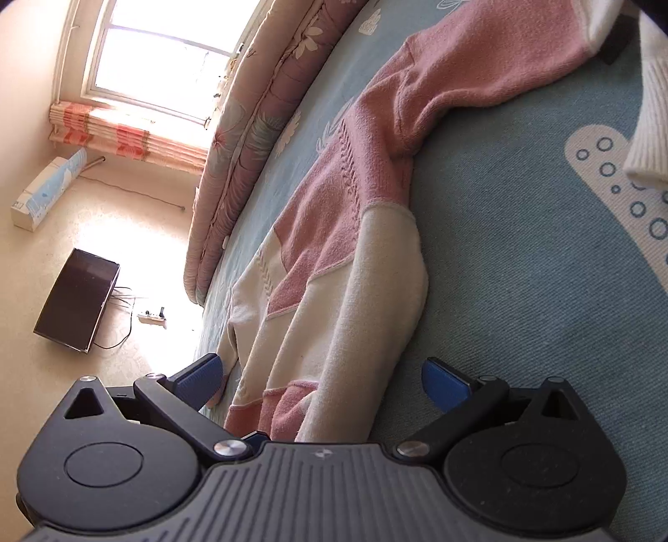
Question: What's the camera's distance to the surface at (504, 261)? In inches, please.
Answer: The surface at (504, 261) sits about 5.3 inches away.

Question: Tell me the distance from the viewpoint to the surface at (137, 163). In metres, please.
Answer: Close to 2.408 metres.

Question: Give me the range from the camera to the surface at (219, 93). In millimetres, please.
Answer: 2129 millimetres, roughly.

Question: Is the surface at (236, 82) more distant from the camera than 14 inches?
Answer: Yes

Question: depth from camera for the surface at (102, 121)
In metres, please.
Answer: It's 1.931 metres away.

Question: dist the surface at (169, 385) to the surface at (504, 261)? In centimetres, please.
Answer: Roughly 15.5 centimetres.

